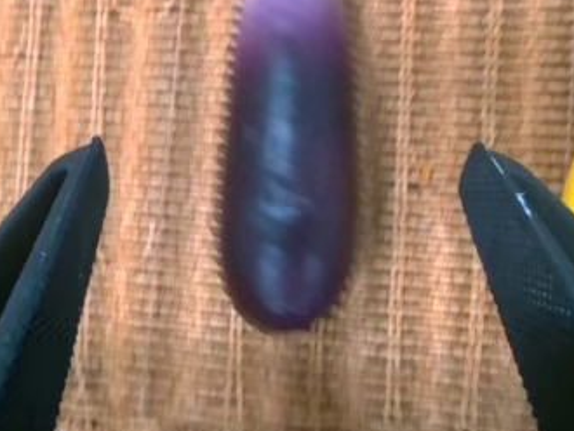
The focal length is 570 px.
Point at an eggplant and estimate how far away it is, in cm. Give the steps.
Location: (287, 150)
Edge pixels: (229, 100), (351, 105)
Apparent size = sqrt((351 - 229)^2 + (105 - 100)^2) = 122 px
Actual size ≈ 3.9 cm
Depth = focal length * actual size / apparent size = 570 * 3.9 / 122 = 18.2 cm
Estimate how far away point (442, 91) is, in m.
0.20
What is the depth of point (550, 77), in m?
0.20
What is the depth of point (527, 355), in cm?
9.8
